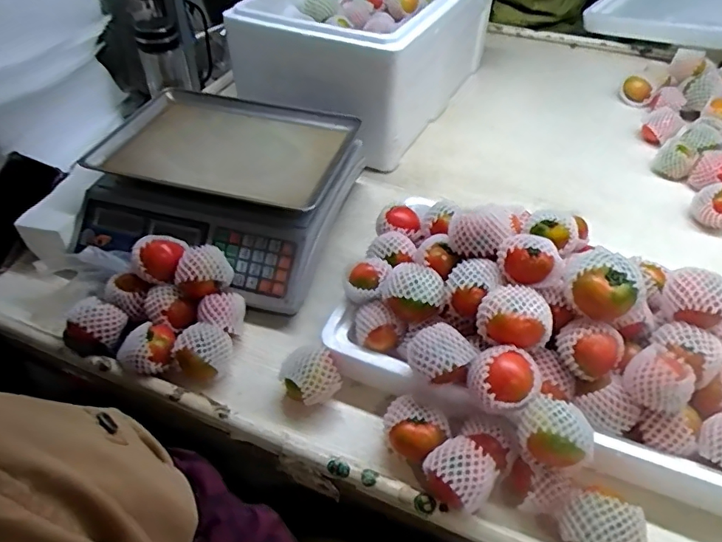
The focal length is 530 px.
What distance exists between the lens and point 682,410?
1.655 ft

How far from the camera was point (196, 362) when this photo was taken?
0.593 m

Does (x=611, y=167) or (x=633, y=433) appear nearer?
(x=633, y=433)

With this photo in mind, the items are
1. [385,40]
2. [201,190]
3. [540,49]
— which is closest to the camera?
[201,190]

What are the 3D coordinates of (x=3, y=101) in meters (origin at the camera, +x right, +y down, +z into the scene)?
(-0.495, -0.235, 0.735)

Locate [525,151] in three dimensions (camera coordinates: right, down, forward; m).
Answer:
(0.310, -0.224, 0.998)

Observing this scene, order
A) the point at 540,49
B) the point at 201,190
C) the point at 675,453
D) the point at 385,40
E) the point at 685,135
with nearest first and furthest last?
1. the point at 675,453
2. the point at 201,190
3. the point at 385,40
4. the point at 685,135
5. the point at 540,49

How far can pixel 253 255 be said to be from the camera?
681 millimetres

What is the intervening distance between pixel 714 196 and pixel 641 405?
1.500 feet

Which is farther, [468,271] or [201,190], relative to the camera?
[201,190]

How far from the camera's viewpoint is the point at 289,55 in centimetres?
88.9

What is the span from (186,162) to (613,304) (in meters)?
0.609

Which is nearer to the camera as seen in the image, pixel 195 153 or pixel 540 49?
pixel 195 153

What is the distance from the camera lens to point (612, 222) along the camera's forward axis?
2.762ft

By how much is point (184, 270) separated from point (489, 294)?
0.357 meters

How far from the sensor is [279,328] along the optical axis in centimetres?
69.1

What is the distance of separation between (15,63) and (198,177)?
293 millimetres

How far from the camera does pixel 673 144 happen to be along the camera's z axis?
2.962 feet

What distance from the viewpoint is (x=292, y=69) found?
89.4cm

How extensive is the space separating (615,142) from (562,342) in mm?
627

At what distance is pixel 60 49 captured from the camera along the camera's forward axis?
0.802m

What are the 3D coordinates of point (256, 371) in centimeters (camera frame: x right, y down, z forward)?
(-12.3, 11.8, 62.4)

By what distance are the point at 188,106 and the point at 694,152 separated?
2.774ft
